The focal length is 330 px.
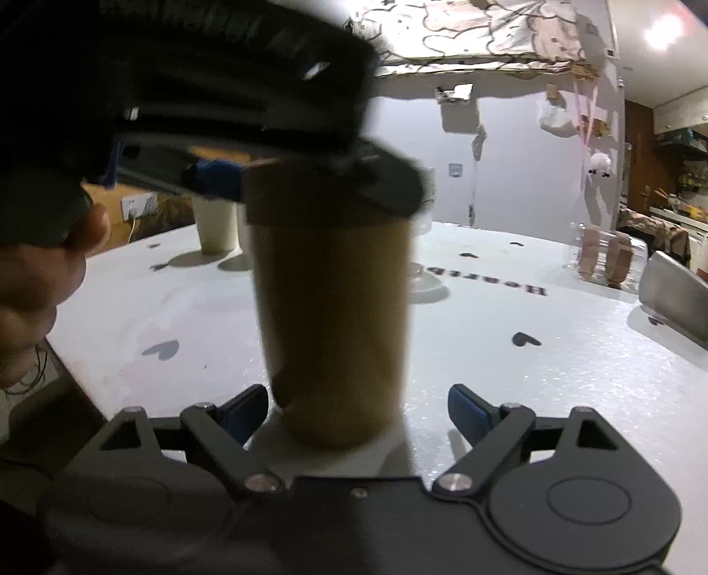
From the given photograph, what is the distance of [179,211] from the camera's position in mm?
976

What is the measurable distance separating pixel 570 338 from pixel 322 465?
0.732 feet

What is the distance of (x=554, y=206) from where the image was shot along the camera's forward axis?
1.034 metres

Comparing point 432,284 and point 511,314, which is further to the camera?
point 432,284

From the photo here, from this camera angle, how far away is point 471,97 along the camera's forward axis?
1.014m

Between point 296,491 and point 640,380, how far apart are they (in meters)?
0.250

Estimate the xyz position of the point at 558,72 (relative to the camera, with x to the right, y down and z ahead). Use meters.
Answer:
(0.711, -0.850, 0.800)

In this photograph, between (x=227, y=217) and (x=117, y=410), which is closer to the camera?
(x=117, y=410)

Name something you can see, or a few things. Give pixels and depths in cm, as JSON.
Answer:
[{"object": "white table", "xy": [531, 354], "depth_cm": 21.4}]

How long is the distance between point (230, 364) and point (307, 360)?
0.331 feet

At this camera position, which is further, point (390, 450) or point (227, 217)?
point (227, 217)

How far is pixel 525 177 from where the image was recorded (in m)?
1.047

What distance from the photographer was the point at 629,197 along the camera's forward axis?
225.3 cm

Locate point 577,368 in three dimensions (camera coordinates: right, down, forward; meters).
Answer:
(0.153, 0.043, 0.195)

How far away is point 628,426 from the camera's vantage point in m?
0.137

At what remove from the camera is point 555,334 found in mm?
241

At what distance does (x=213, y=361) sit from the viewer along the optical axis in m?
0.199

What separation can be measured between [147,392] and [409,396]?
0.155 metres
